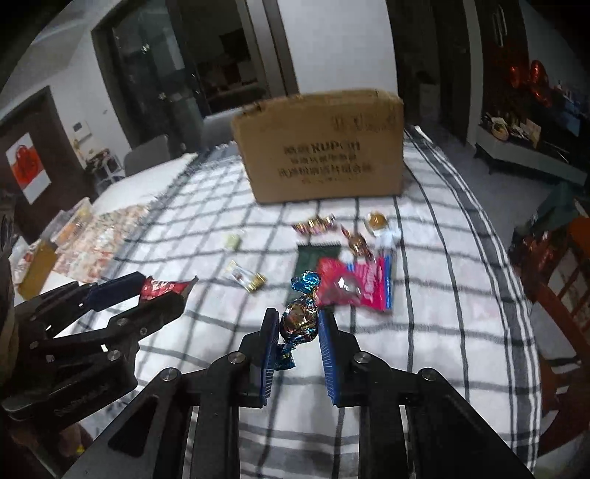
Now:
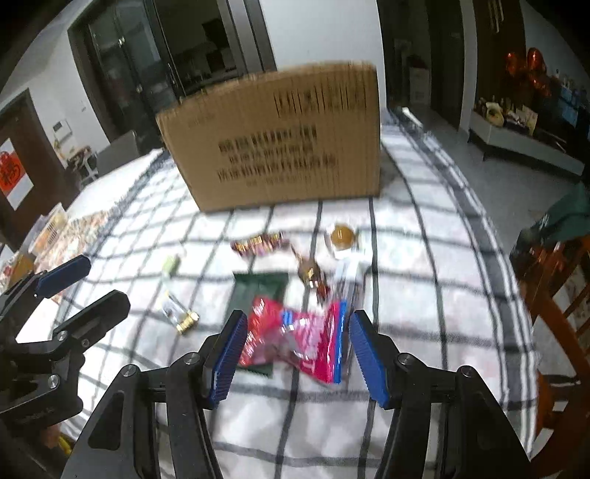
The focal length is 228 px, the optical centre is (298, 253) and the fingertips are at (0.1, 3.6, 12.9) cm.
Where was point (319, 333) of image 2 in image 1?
[374, 275]
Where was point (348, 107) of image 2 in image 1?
[383, 129]
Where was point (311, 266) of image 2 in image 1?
[358, 239]
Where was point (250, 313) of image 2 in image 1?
[316, 271]
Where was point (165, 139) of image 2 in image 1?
[235, 139]
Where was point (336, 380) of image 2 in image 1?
[388, 308]
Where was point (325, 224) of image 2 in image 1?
[362, 213]
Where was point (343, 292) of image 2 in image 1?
[383, 255]
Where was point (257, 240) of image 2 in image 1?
[313, 222]
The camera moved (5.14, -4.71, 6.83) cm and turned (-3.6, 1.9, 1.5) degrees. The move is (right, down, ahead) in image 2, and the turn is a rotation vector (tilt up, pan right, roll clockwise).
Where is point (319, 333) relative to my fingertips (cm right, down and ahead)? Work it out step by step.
Match in image 1: (374, 275)
Lens distortion: small
With the camera's turn undone = (374, 275) rotated by (3.6, -1.9, -1.5) degrees = (366, 259)
Disparity in y = 259 - 333 = -74 px
Pixels from centre = 259 - 253 = 6 px
Depth = (focal length × move down - pixels from centre × move ahead) / disparity = (228 × (-4.71) - 6 × 6.83) / (-74) = (-1073.88 - 40.98) / (-74) = -1114.86 / (-74) = 15.1 cm
Right of the camera ≈ 1.5 cm
Down from the camera ≈ 5.5 cm
From the fingertips = (right, down, depth) - fingertips = (1.5, 5.5, 15.1) - (0.1, 3.6, 12.9) = (1.4, 1.9, 2.2) cm
Between the fingers? no
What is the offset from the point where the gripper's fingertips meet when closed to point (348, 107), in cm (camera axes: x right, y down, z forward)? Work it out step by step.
Match in image 1: (383, 129)
Lens distortion: too large to triangulate
Estimated depth ≈ 17.3 cm
Right of the camera ≈ 4.6 cm
Down from the camera ≈ -13.3 cm
From the fingertips = (right, down, depth) - fingertips = (4.6, -13.3, 17.3) - (0.1, 3.6, 12.9) = (4.5, -16.9, 4.4) cm
Between the fingers? no
